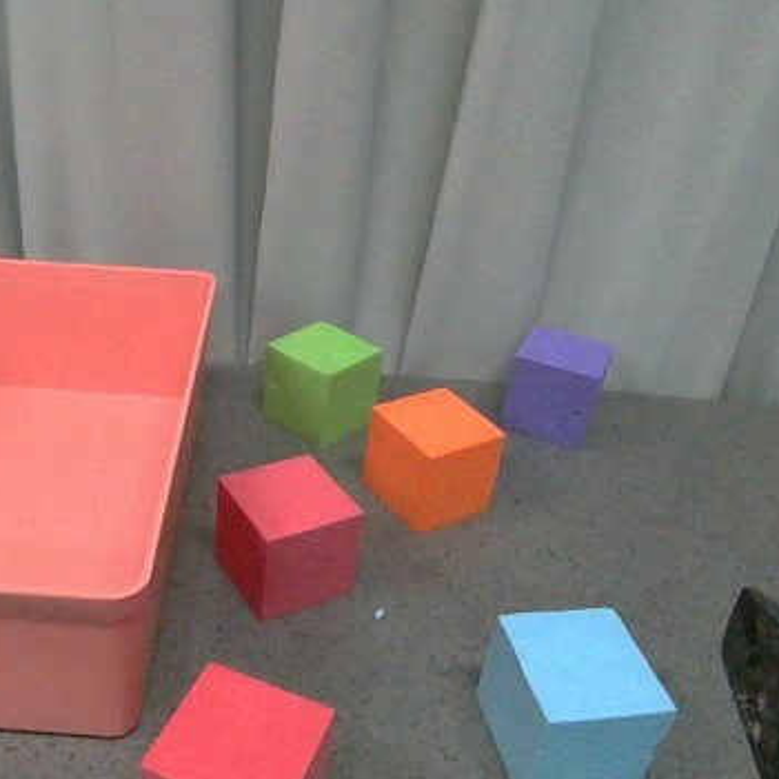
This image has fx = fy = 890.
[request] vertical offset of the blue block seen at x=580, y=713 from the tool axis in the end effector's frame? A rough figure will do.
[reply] 22 cm down
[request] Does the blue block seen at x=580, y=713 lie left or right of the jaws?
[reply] Right
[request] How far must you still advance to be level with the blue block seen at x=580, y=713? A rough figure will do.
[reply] 19 cm
